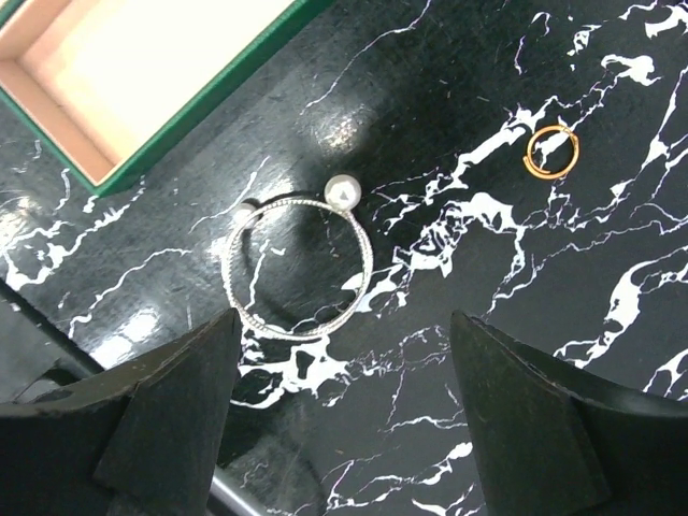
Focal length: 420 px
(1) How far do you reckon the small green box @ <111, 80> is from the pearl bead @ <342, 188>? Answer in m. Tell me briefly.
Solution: Somewhere around 0.106 m.
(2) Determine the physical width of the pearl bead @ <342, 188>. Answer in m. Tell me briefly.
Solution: 0.015 m
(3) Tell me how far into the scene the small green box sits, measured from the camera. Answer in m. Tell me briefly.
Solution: Looks like 0.173 m.
